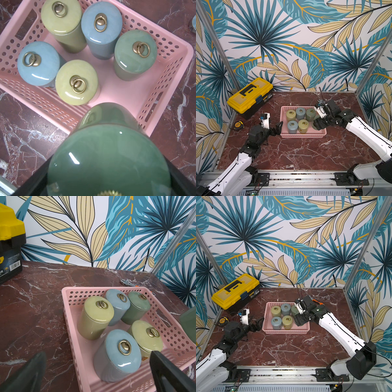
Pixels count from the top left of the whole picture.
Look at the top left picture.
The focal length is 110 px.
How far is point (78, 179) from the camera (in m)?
0.062
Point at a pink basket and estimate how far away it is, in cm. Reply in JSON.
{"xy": [188, 50], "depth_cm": 20.9}
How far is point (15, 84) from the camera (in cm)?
24.8
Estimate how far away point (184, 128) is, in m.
0.282
